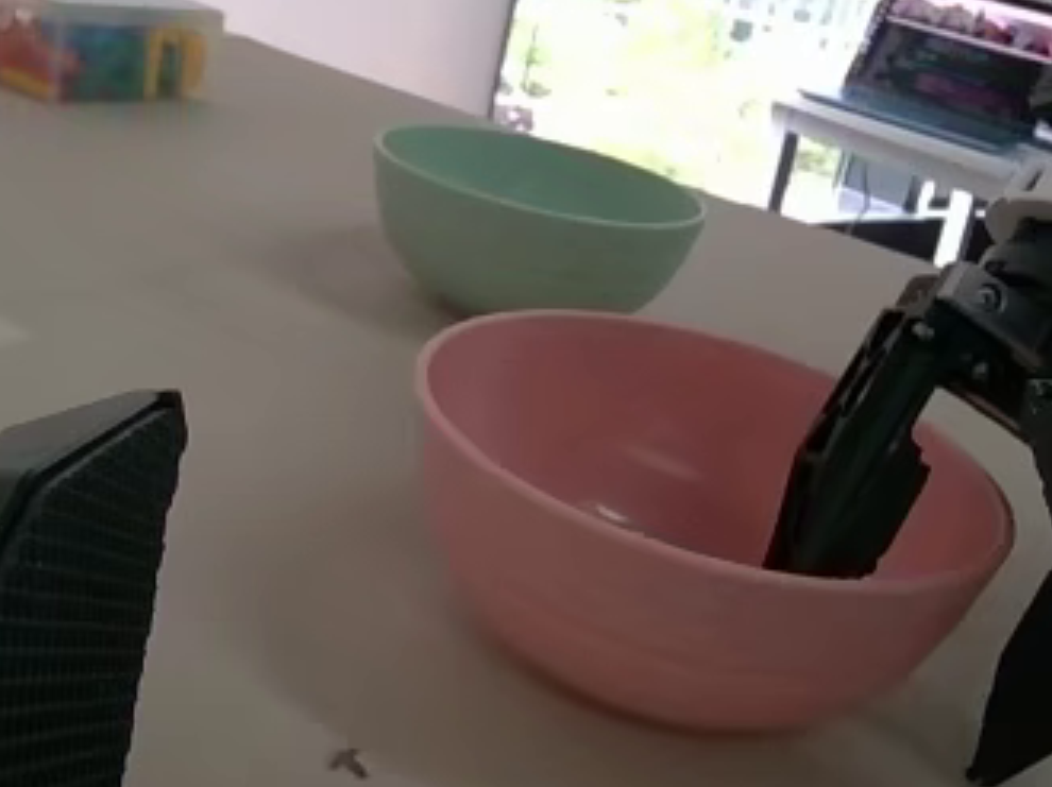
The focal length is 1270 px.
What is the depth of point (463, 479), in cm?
24.7
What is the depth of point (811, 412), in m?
0.33
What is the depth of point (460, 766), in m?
0.24
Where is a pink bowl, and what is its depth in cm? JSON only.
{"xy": [604, 450], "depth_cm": 33.7}
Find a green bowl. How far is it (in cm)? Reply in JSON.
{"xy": [505, 221], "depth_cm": 43.5}
